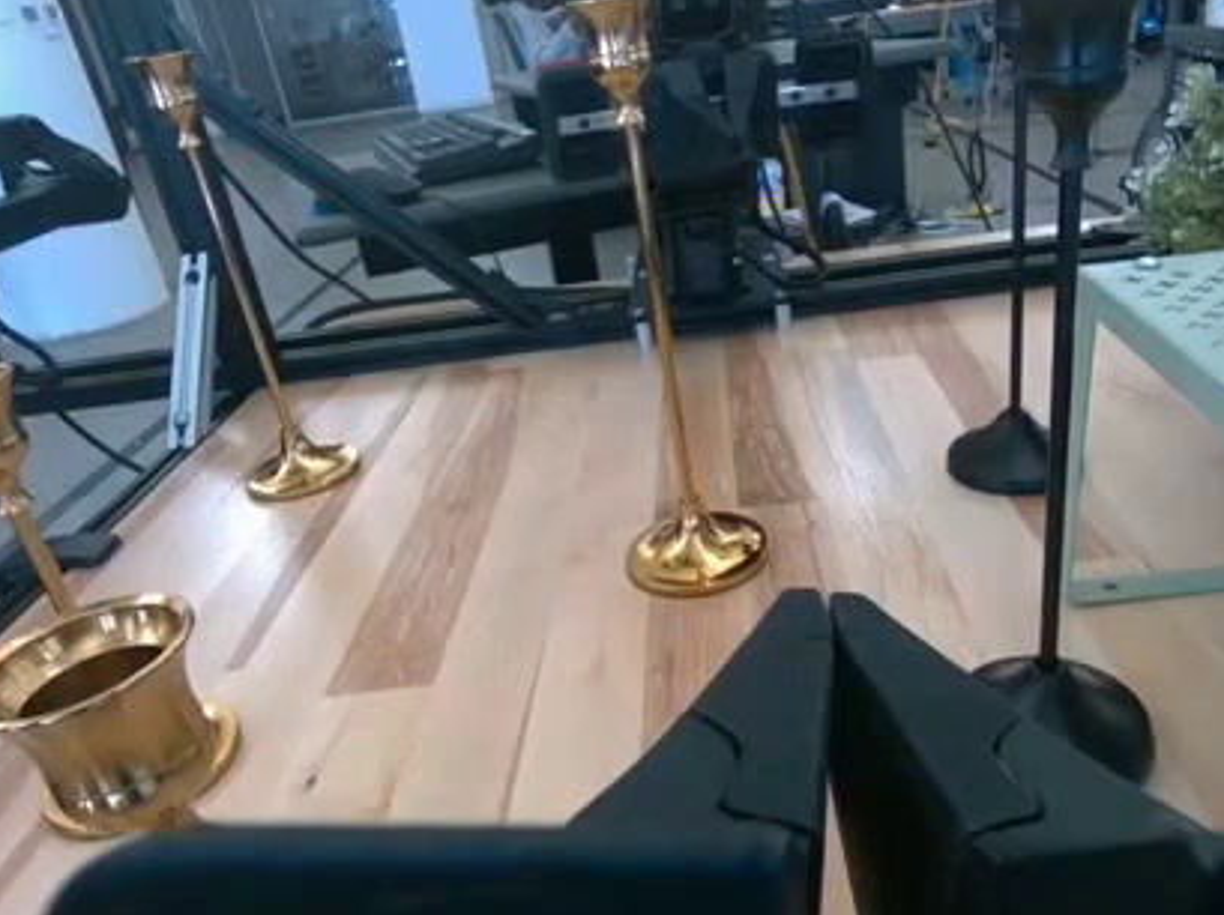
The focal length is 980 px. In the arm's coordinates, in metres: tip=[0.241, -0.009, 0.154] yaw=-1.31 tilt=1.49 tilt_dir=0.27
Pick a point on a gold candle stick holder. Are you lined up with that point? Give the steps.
Gold candle stick holder: at (79, 689)
Going straight down, the gripper lands: below the picture
Offset right in the picture ≈ -0.266 m
Offset up in the picture ≈ 0.194 m
Picture right, in the arm's axes = (cos(yaw), sin(yaw)) = (cos(-1.31), sin(-1.31)) = (0.258, -0.966)
Picture up, in the arm's axes = (-sin(yaw), cos(yaw)) = (0.966, 0.258)
Move = offset right × picture right + offset up × picture up = -0.266 × (0.258, -0.966) + 0.194 × (0.966, 0.258) = (0.119, 0.307) m
Goal = tip + move = (0.241, -0.009) + (0.119, 0.307) = (0.360, 0.298) m
Length of the move = √(0.119² + 0.307²) = 0.329 m
Lined up (within 0.02 m)? 0.329 ≥ 0.02, so no
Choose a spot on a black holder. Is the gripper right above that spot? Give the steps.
Black holder: at (1069, 16)
Going straight down, the gripper lands: below the picture
Offset right in the picture ≈ 0.070 m
Offset up in the picture ≈ 0.148 m
Picture right, in the arm's axes = (cos(yaw), sin(yaw)) = (cos(-1.31), sin(-1.31)) = (0.258, -0.966)
Picture up, in the arm's axes = (-sin(yaw), cos(yaw)) = (0.966, 0.258)
Move = offset right × picture right + offset up × picture up = 0.070 × (0.258, -0.966) + 0.148 × (0.966, 0.258) = (0.161, -0.029) m
Goal = tip + move = (0.241, -0.009) + (0.161, -0.029) = (0.402, -0.038) m
Length of the move = √(0.161² + (-0.029)²) = 0.164 m
Lined up (within 0.02 m)? 0.164 ≥ 0.02, so no
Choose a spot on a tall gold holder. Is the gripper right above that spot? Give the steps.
Tall gold holder: at (695, 554)
Going straight down, the gripper lands: below the picture
Offset right in the picture ≈ -0.044 m
Offset up in the picture ≈ 0.290 m
Picture right, in the arm's axes = (cos(yaw), sin(yaw)) = (cos(-1.31), sin(-1.31)) = (0.258, -0.966)
Picture up, in the arm's axes = (-sin(yaw), cos(yaw)) = (0.966, 0.258)
Move = offset right × picture right + offset up × picture up = -0.044 × (0.258, -0.966) + 0.290 × (0.966, 0.258) = (0.269, 0.117) m
Goal = tip + move = (0.241, -0.009) + (0.269, 0.117) = (0.510, 0.108) m
Length of the move = √(0.269² + 0.117²) = 0.293 m
Lined up (within 0.02 m)? 0.293 ≥ 0.02, so no
